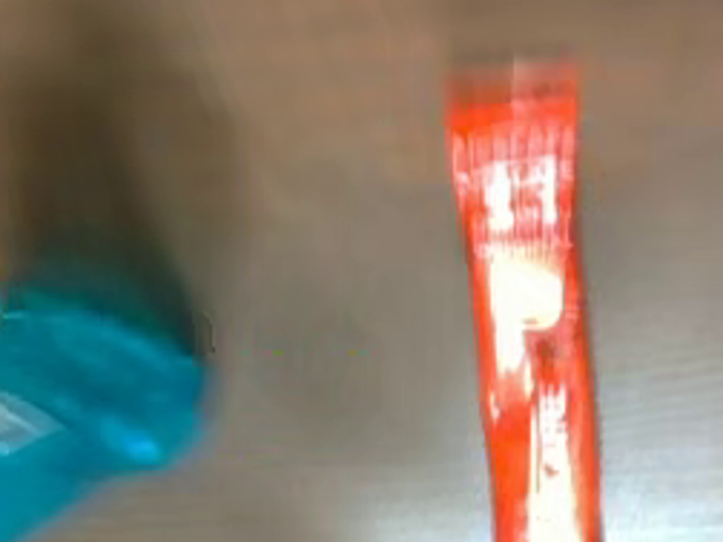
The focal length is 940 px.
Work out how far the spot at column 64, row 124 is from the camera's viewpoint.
276mm.
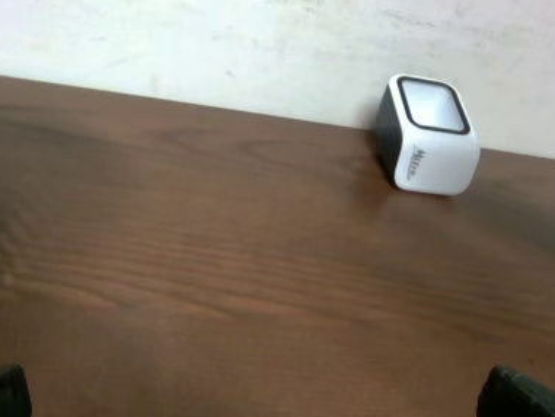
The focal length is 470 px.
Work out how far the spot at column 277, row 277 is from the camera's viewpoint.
357mm.
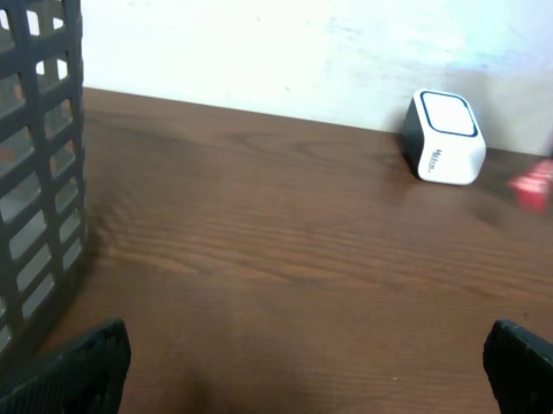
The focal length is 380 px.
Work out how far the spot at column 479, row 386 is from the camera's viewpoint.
256mm.
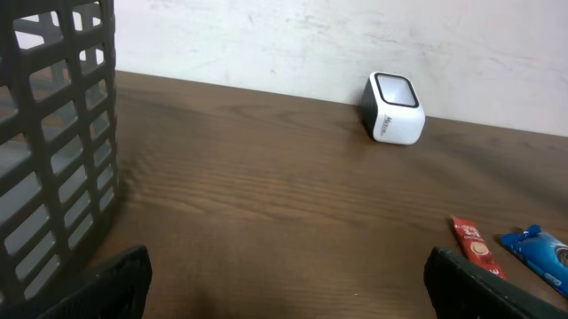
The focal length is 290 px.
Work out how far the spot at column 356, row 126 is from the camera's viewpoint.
542mm.
